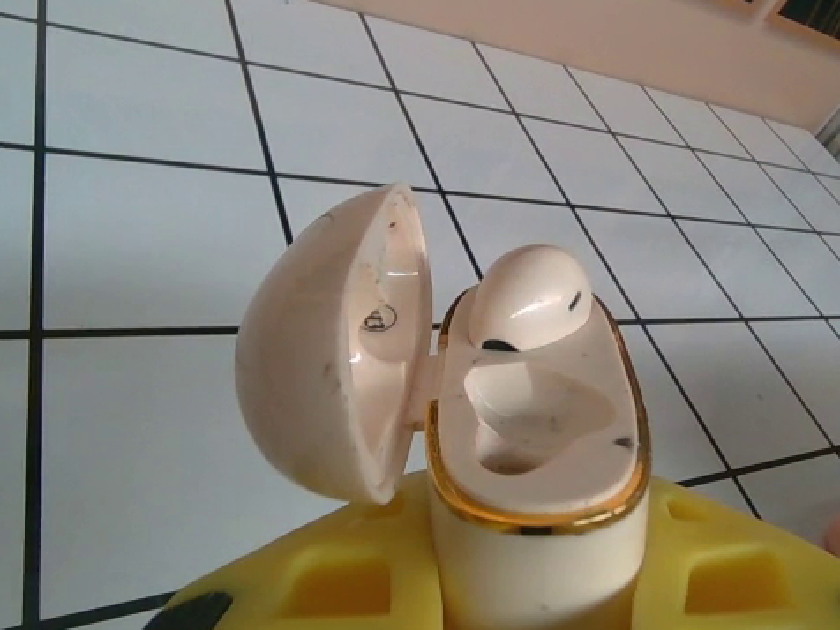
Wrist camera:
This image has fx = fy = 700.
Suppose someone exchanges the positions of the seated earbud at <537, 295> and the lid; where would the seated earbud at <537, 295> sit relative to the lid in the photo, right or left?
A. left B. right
A.
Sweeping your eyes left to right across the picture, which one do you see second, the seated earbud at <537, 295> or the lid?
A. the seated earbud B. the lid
A.
